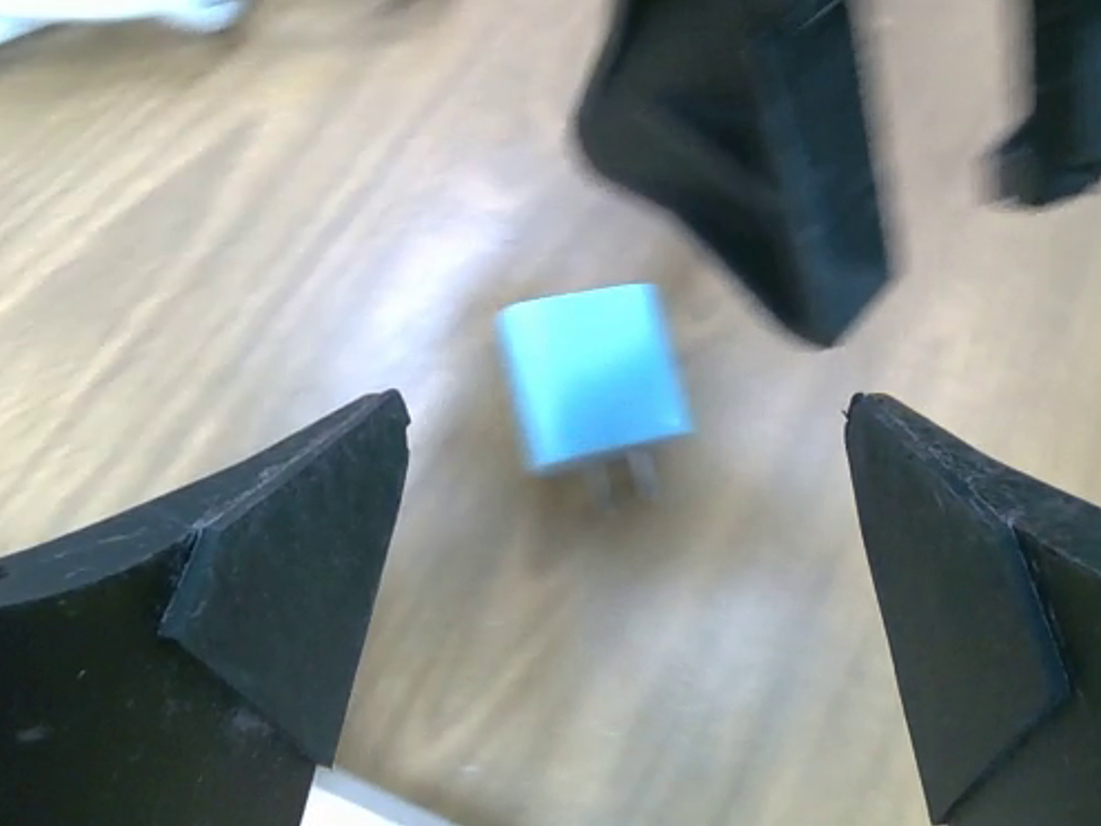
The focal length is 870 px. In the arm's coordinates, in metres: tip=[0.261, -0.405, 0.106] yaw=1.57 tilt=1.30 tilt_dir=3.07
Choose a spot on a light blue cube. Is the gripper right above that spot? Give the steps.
Light blue cube: at (598, 391)
Spot straight below the gripper: (546, 506)
Gap right in the image ≈ 0.007 m
Gap up in the image ≈ 0.024 m
Image right, in the arm's axes = (cos(yaw), sin(yaw)) = (cos(1.57), sin(1.57)) = (0.001, 1.000)
Image up, in the arm's axes = (-sin(yaw), cos(yaw)) = (-1.000, 0.001)
Move = gap right * image right + gap up * image up = 0.007 * (0.001, 1.000) + 0.024 * (-1.000, 0.001) = (-0.024, 0.007) m
New position = tip + move = (0.261, -0.405) + (-0.024, 0.007) = (0.237, -0.398) m
Distance to move = sqrt((-0.024)^2 + 0.007^2) = 0.025 m
Lined up (within 0.02 m)? 0.025 >= 0.02, so no
